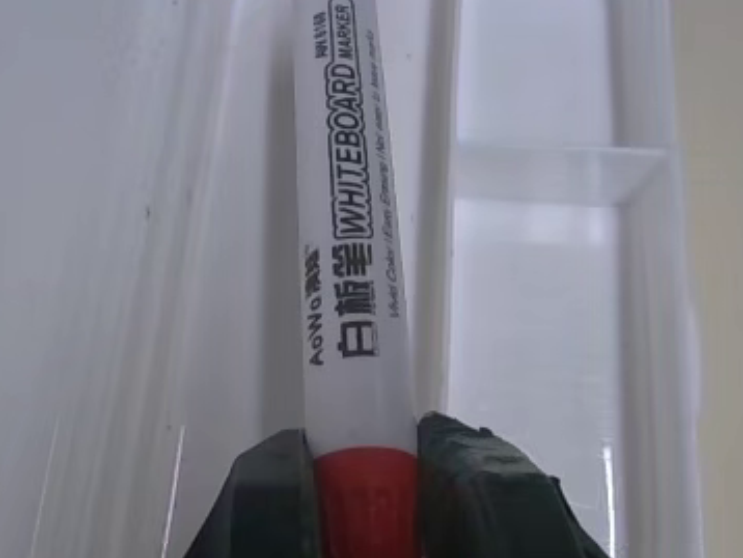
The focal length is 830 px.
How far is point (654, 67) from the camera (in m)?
0.164
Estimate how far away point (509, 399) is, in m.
0.141
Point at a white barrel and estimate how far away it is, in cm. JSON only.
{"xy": [347, 233], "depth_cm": 10.6}
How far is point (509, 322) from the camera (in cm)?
14.6
